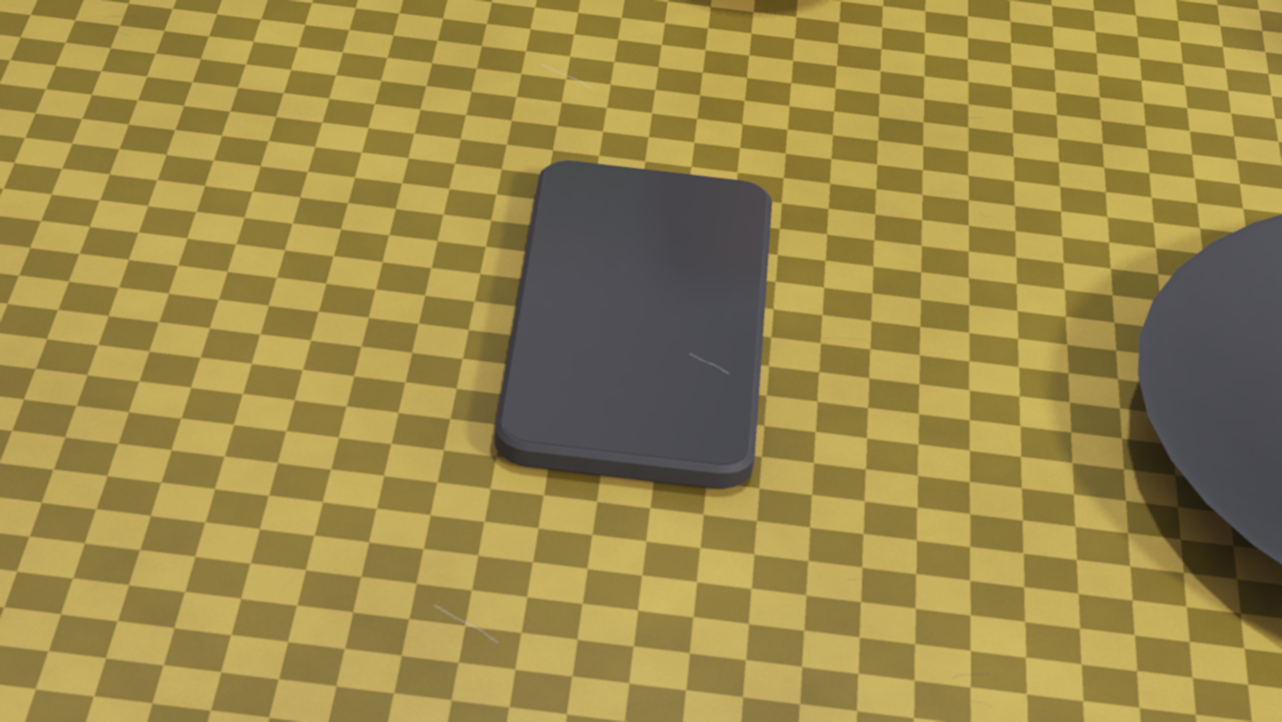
I want the one farther from the camera, the surface at 360,538 or the surface at 461,119.
Answer:
the surface at 461,119
I want the one farther from the camera, the surface at 1189,41 or the surface at 693,583.
Answer:
the surface at 1189,41
Where along the depth axis is the phone at 638,327, counting from the camera (millimeters)? No need to be exact.
Answer:
about 966 mm
Need depth of the surface at 3,359 from the camera. I need it in millimeters. No need to be exact.
Answer:
about 939 mm
Along the viewing direction, how far away is the surface at 692,257 (millimeters)? No need to be exact.
Answer:
about 997 mm
